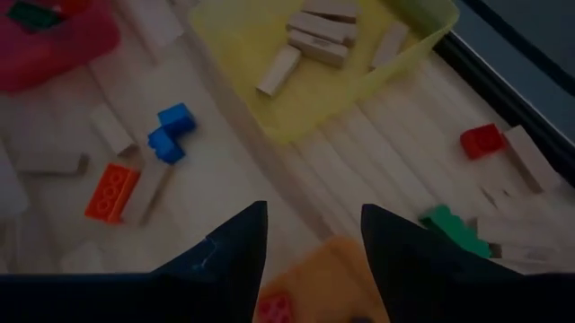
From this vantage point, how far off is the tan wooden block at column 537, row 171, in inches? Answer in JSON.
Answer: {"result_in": 12.5}
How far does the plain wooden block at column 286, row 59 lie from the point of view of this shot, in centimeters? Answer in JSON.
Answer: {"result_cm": 36.6}
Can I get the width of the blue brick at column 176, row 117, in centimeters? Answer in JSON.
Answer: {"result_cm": 3.5}
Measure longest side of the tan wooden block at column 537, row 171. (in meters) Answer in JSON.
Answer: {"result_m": 0.075}
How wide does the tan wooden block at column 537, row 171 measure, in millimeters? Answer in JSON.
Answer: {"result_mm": 30}
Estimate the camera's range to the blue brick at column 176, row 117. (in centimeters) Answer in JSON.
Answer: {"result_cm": 33.2}
